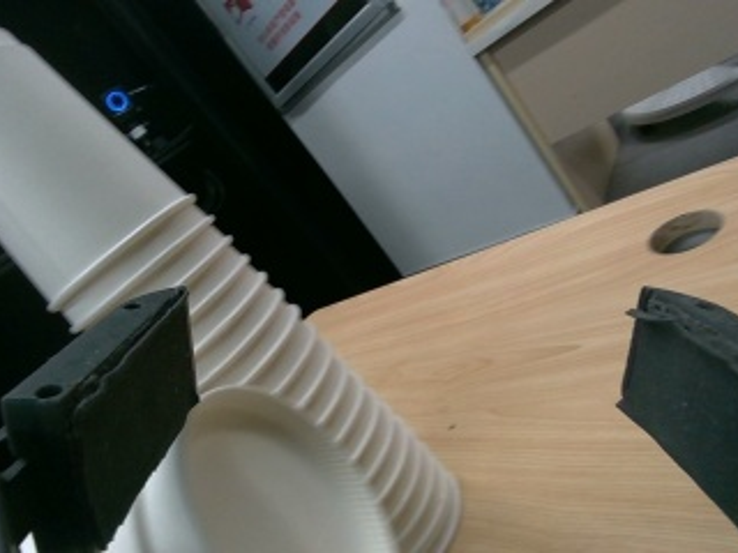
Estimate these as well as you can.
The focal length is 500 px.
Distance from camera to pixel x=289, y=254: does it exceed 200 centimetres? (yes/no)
No.

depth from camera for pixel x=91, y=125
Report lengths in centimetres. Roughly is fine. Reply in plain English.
Measured from the camera, pixel x=91, y=125 is 23 centimetres away.

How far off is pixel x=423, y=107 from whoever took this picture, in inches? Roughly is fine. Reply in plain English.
From the viewpoint of this photo, pixel x=423, y=107 is 64 inches away.

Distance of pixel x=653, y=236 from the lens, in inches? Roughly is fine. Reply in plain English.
The estimated depth of pixel x=653, y=236 from the camera is 15 inches.

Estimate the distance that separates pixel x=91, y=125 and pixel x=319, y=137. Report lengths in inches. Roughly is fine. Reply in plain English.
The real-world distance between pixel x=91, y=125 and pixel x=319, y=137 is approximately 68 inches.

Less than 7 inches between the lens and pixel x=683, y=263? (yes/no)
No.

